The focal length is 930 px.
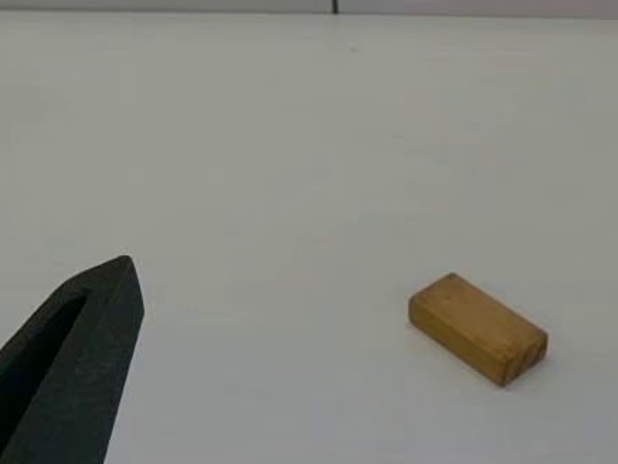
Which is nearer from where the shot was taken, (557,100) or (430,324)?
(430,324)

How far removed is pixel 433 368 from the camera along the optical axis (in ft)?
1.316

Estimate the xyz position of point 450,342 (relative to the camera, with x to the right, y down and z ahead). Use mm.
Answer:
(62, 49, 403)

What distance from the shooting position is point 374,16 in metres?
0.691

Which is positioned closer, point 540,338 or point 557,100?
point 540,338

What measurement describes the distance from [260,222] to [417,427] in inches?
6.27

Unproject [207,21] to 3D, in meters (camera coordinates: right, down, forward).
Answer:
(-0.073, -0.151, 0.687)

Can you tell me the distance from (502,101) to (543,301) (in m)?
0.194

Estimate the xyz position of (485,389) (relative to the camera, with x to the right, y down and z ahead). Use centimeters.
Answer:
(7.6, 6.8, 39.1)

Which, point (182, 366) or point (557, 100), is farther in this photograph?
point (557, 100)

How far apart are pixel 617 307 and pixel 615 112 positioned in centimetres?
19.3

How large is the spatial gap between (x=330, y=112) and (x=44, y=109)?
0.590ft

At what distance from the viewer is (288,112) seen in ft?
1.909

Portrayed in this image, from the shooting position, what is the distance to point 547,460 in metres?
0.360

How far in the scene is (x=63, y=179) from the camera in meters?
0.524

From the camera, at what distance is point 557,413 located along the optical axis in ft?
1.246

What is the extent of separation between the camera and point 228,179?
52.1 centimetres

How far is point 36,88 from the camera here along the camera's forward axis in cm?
60.8

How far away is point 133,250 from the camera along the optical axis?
1.536ft

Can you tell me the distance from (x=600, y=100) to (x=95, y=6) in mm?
369

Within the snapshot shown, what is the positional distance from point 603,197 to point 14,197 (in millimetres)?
324
